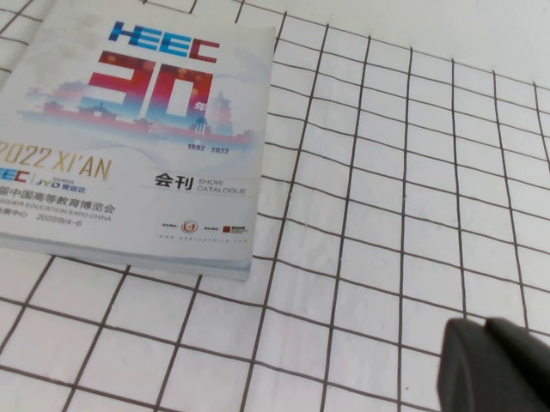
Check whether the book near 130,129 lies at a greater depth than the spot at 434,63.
nope
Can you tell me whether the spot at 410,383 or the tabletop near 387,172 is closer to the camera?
the spot at 410,383
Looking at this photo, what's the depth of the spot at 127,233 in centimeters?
approximately 36.4 cm
